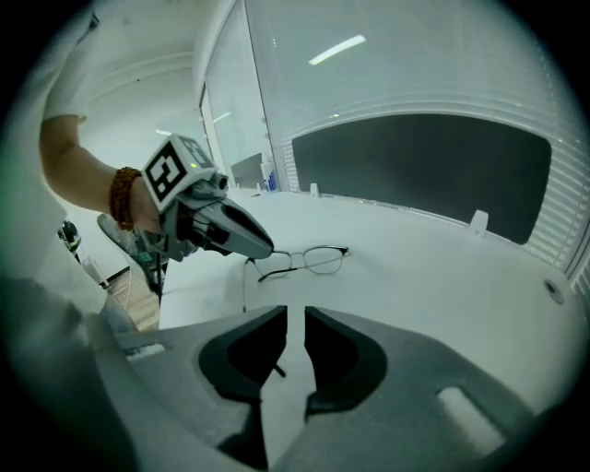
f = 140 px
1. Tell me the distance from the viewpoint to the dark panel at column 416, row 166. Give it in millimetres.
Approximately 261 millimeters
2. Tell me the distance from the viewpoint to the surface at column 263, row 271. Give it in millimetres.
Approximately 242 millimeters
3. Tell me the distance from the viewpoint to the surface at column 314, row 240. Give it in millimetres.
Approximately 300 millimeters
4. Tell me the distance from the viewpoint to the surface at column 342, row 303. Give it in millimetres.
Approximately 163 millimeters
